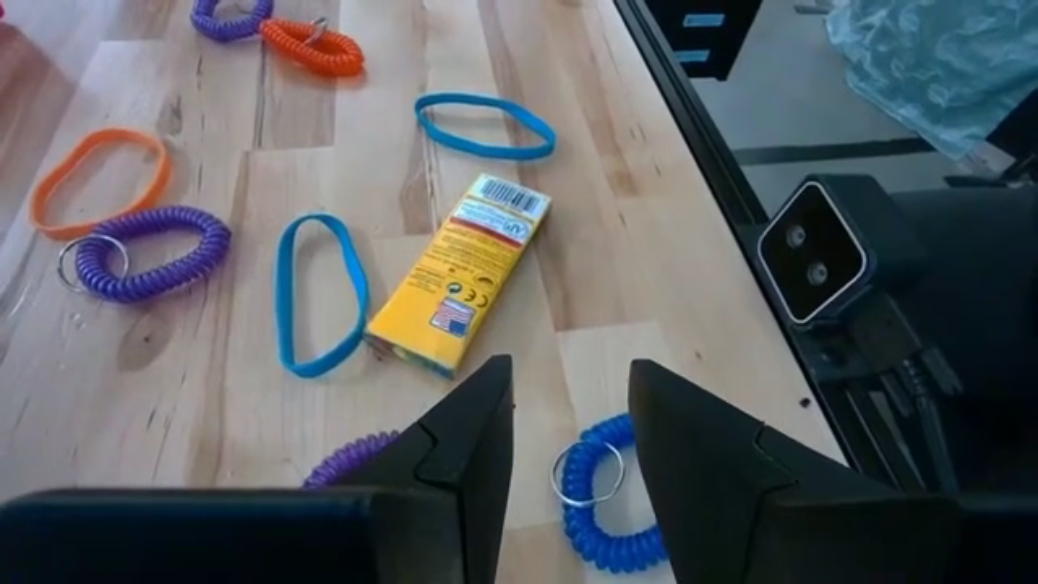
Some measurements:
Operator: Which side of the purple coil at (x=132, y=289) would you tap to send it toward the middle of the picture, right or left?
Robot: left
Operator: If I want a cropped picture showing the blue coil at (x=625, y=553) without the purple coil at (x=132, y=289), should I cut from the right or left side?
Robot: left
